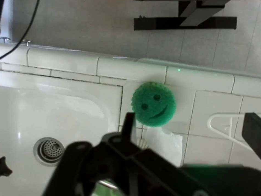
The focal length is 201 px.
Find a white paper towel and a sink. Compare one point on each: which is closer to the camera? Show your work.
White paper towel: at (164, 145), depth ≈ 45.6 cm
Sink: at (58, 107), depth ≈ 66.5 cm
Comparison: 45.6 < 66.5
Closer: white paper towel
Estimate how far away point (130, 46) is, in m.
1.28
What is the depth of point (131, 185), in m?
0.10
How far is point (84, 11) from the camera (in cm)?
124.1
